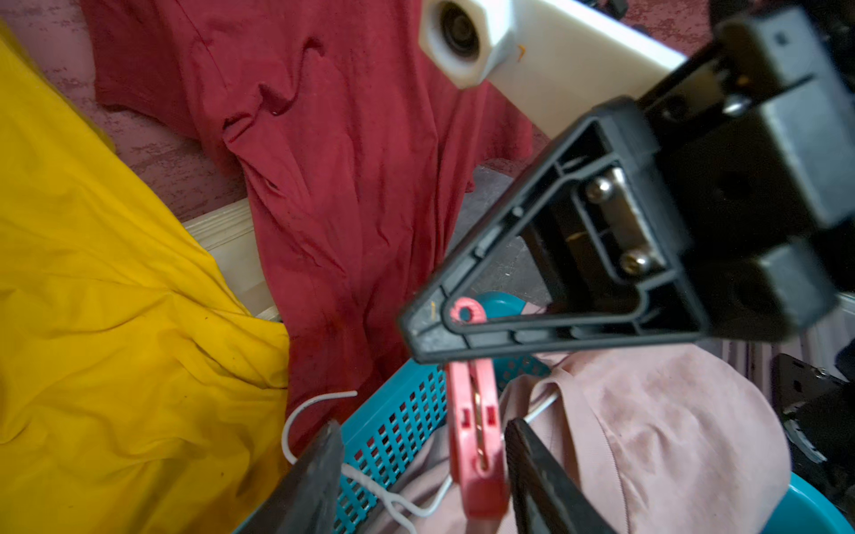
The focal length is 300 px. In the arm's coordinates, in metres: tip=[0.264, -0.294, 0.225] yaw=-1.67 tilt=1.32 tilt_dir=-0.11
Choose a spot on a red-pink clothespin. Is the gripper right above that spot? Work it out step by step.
Red-pink clothespin: at (470, 379)
Where the gripper would land: (424, 434)
Offset right in the image ≈ 0.012 m
Offset up in the image ≈ 0.004 m
Image right, in the arm's axes = (cos(yaw), sin(yaw)) = (cos(-1.67), sin(-1.67)) = (-0.099, -0.995)
Image up, in the arm's axes = (-sin(yaw), cos(yaw)) = (0.995, -0.099)
Move = offset right × image right + offset up × image up = 0.012 × (-0.099, -0.995) + 0.004 × (0.995, -0.099) = (0.003, -0.012) m
Goal = tip + move = (0.264, -0.294) + (0.003, -0.012) = (0.267, -0.306) m
Distance to move = √(0.003² + (-0.012)²) = 0.012 m
Lined up (within 0.02 m)? 0.012 < 0.02, so yes
